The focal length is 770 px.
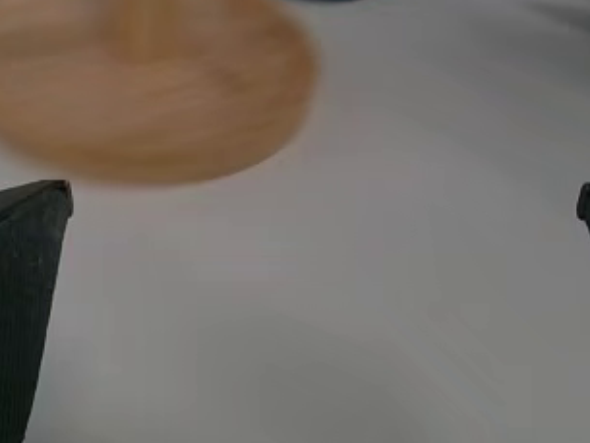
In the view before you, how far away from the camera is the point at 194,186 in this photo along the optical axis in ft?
0.784

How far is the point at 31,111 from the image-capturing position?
0.773ft

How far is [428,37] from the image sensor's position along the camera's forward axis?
0.329m

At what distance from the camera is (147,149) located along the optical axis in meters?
0.234

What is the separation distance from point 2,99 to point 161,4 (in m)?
0.060

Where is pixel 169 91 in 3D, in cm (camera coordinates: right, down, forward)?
(-4.2, -4.4, 25.3)

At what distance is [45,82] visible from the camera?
245 millimetres

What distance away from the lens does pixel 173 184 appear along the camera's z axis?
0.780 feet

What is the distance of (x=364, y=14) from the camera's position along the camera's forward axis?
13.17 inches

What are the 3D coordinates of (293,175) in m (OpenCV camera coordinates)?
(-0.001, -0.016, 0.251)

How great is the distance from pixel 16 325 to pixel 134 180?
0.155 m

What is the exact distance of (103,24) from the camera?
270mm

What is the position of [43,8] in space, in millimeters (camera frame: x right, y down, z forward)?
(-92, -78, 271)

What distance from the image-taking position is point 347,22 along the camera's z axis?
328 mm
